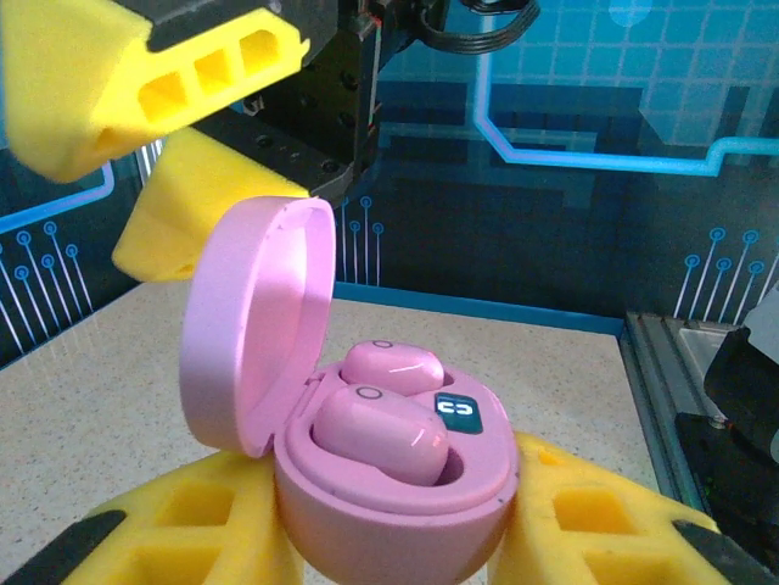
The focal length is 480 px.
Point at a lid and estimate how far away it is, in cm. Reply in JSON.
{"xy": [285, 267], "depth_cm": 9.1}
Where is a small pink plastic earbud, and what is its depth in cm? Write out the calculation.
Pixel: (369, 425)
Edges: (321, 405), (447, 457)
Size in pixels = sqrt((447 - 321)^2 + (457 - 405)^2) = 136 px
Actual size: about 2.0 cm
Depth = focal length * actual size / size in pixels = 480 * 2.0 / 136 = 7.1 cm
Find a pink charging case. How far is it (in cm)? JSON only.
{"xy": [366, 527], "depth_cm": 5.9}
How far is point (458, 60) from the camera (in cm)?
58.2
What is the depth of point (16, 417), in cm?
47.6
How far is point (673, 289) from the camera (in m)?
0.631
